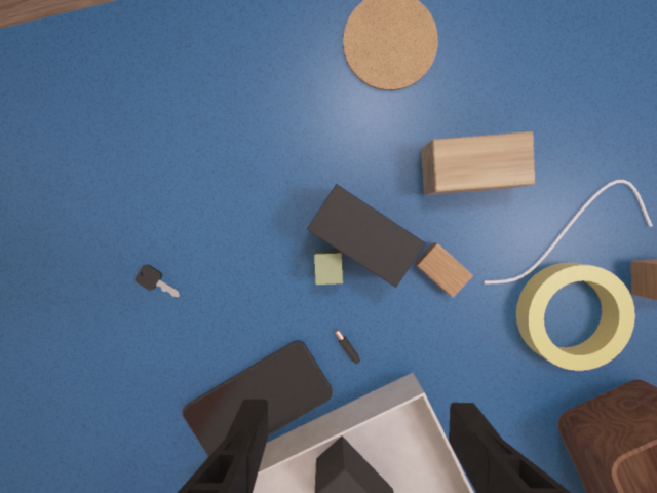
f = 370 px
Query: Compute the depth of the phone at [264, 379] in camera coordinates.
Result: roughly 0.389m
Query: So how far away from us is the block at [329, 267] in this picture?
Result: roughly 0.350m
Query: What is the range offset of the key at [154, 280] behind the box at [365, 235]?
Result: roughly 0.064m
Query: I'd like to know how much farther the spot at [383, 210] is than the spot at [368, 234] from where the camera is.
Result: roughly 0.063m
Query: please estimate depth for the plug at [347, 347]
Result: roughly 0.386m
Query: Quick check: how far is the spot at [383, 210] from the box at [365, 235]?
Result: roughly 0.074m
